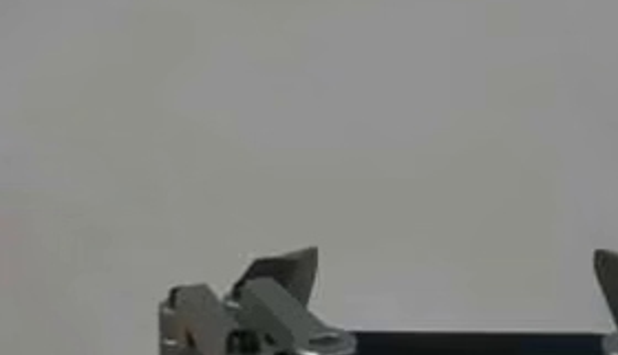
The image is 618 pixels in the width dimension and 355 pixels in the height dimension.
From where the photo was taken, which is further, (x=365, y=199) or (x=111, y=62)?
(x=111, y=62)

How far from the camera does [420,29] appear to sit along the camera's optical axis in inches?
16.89

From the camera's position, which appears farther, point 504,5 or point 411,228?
point 504,5

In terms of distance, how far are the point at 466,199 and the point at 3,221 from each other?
253mm

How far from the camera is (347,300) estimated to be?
0.321 m

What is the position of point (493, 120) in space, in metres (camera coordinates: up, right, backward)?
(0.029, 0.095, -0.364)

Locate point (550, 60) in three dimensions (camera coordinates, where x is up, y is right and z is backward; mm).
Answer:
(63, 132, -378)

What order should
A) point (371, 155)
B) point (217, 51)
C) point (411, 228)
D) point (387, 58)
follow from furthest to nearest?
1. point (217, 51)
2. point (387, 58)
3. point (371, 155)
4. point (411, 228)

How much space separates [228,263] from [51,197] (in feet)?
0.423

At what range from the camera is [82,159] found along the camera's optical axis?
0.440m

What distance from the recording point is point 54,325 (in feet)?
1.195

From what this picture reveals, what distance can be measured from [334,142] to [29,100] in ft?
0.736

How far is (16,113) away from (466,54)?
0.290 metres

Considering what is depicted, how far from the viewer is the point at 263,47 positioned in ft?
1.518

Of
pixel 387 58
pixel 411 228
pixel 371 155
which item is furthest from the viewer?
pixel 387 58

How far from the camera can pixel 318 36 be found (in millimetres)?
455

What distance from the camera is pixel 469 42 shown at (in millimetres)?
408

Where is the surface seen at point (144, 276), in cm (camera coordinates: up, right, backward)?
(-4.6, -7.6, -36.7)

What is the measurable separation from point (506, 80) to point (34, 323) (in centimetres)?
26.1

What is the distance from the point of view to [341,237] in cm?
34.5

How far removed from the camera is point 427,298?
0.309 meters

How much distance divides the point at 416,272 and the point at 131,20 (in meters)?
0.312

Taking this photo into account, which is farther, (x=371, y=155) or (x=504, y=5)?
(x=504, y=5)
